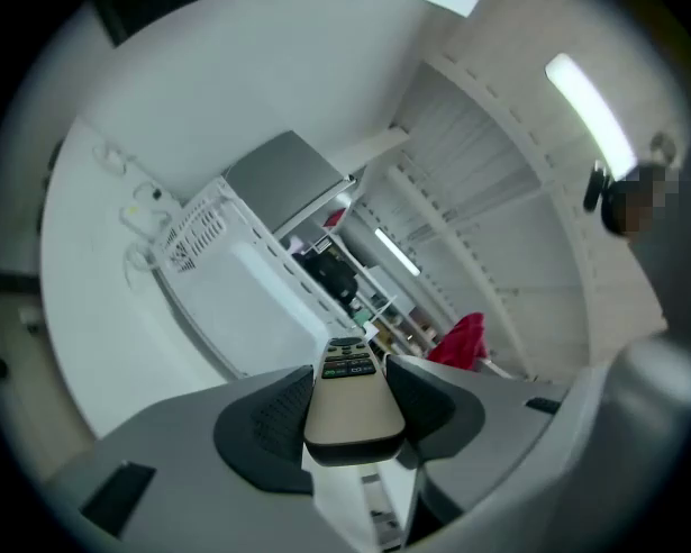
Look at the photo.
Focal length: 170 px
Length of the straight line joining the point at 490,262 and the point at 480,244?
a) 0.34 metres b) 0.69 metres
a)

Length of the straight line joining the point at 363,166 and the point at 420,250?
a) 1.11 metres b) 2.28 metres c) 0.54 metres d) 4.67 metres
b)

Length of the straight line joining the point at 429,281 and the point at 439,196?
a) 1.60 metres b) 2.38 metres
b)

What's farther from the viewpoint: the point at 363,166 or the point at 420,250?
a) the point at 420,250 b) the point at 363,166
a)

